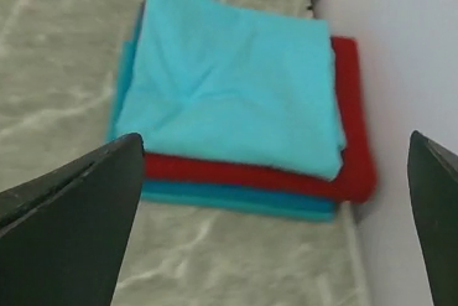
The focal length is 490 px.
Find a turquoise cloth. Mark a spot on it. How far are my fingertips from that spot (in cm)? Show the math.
Where the fingertips would meet: pixel (273, 147), depth ≈ 14.9 cm
Turquoise cloth: pixel (233, 83), depth ≈ 48.1 cm
Forward = object depth - fingertip depth = 48.1 - 14.9 = 33.2 cm
Right of the fingertips ≈ -5.1 cm
Down from the fingertips ≈ -2.2 cm
Distance = √(forward² + right² + down²) = √(33.2² + (-5.1)² + (-2.2)²) = 33.7 cm
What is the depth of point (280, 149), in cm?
46.0
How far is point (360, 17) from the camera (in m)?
0.605
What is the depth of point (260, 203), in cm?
48.2
